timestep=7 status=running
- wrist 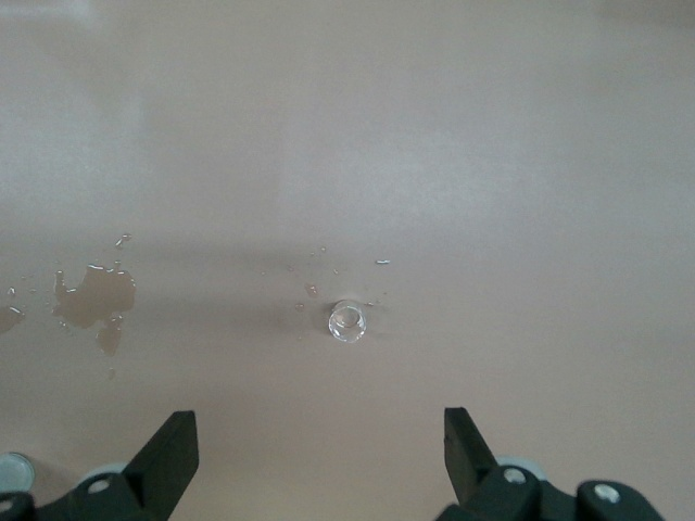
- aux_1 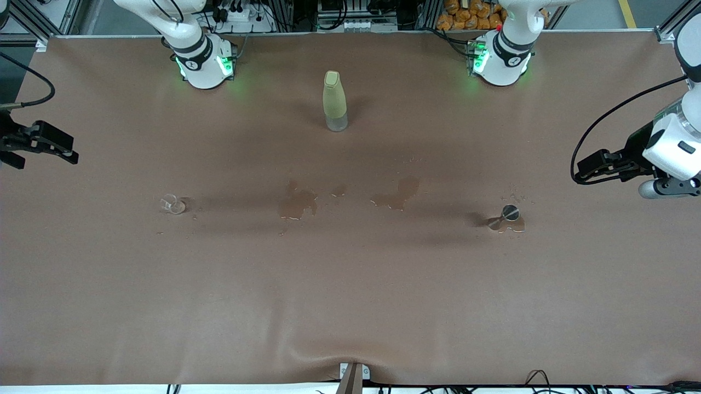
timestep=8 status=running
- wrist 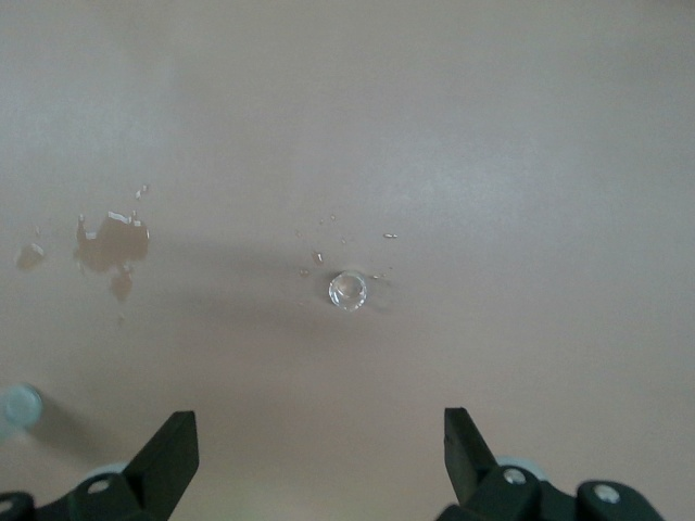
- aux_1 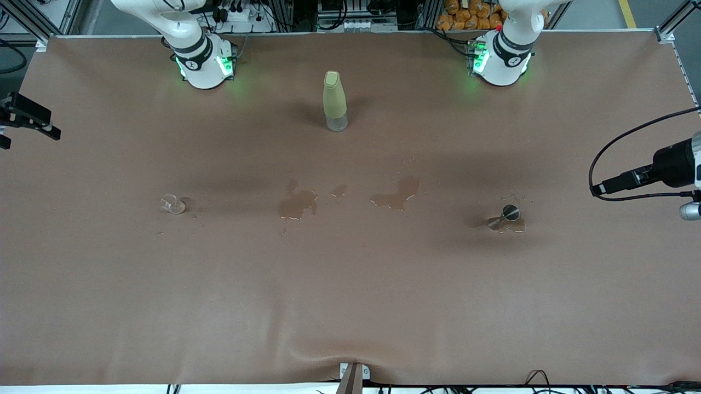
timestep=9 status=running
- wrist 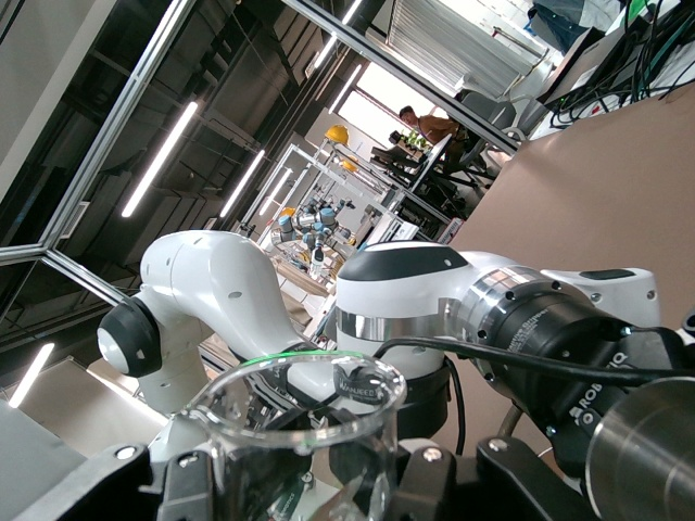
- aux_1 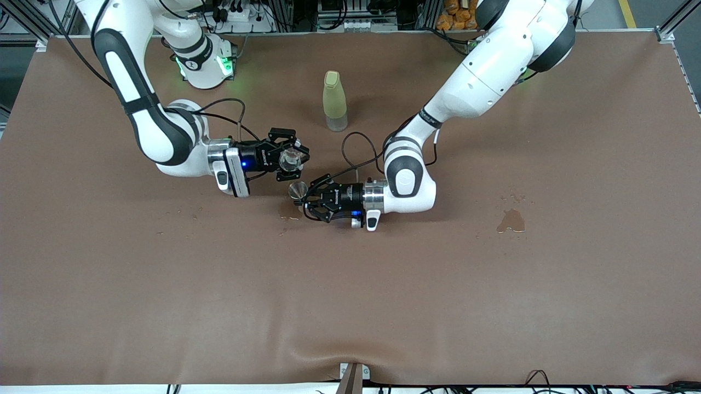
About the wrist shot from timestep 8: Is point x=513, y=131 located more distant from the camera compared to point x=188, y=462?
Yes
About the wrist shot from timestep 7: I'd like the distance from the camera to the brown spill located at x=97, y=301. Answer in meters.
0.630 m
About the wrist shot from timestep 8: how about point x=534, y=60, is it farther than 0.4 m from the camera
Yes
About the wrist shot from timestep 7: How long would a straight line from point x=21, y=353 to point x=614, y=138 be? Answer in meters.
0.952 m
